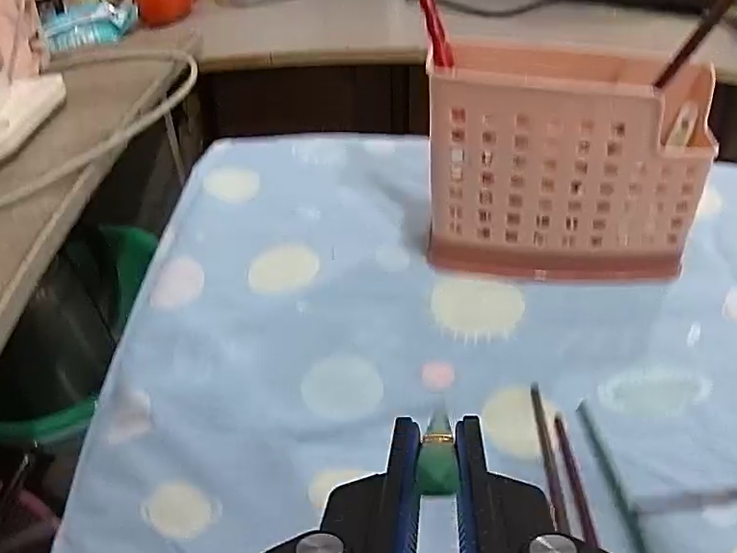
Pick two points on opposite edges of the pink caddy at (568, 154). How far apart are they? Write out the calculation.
True size ≈ 16.1 cm
Edge pixels: (561, 280), (575, 47)
Apparent size = √((575 − 561)² + (280 − 47)²) = 233 px
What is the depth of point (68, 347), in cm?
55.2
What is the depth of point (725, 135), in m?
0.867
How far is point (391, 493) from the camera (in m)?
0.096
